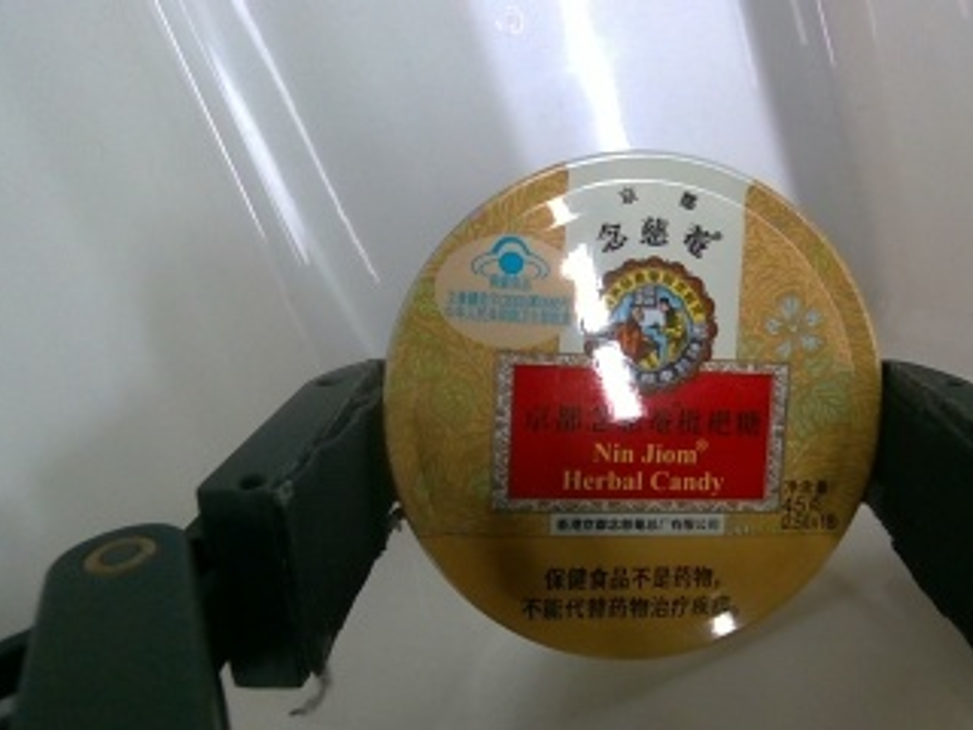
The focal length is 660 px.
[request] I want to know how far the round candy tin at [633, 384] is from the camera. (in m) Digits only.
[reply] 0.074
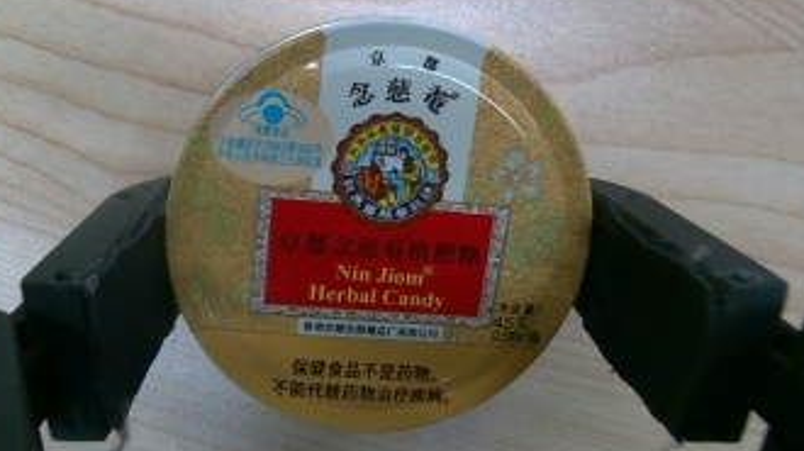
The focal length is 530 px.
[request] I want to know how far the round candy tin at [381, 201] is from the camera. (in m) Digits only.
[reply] 0.073
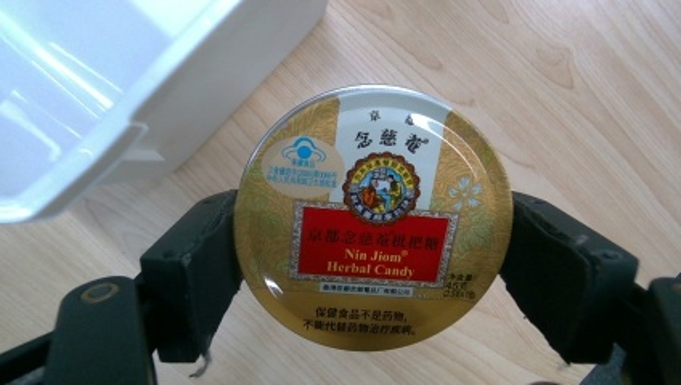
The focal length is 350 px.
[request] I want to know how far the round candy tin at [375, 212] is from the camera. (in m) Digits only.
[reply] 0.073
